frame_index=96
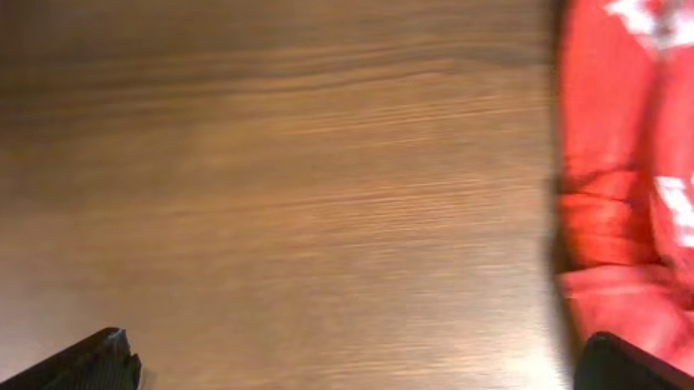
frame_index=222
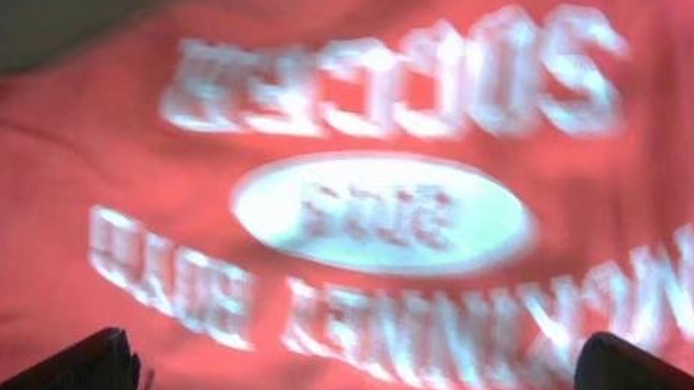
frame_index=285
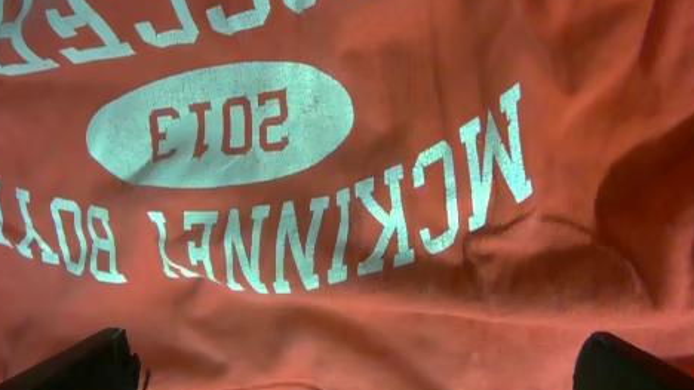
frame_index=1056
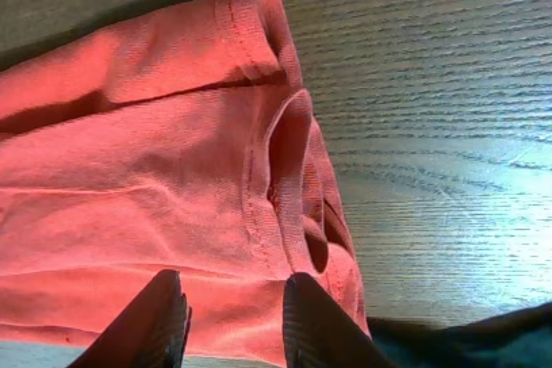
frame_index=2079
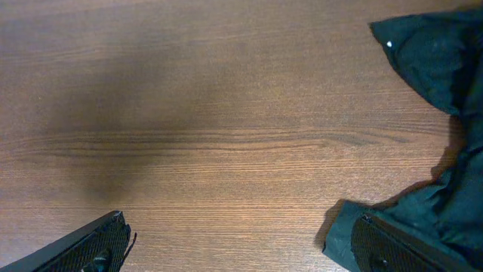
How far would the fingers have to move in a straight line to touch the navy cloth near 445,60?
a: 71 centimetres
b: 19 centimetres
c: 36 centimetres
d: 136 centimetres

c

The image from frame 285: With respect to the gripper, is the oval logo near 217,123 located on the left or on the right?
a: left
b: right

a

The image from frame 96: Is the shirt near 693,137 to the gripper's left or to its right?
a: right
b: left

a

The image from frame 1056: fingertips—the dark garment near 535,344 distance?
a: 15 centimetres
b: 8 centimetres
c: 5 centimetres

a

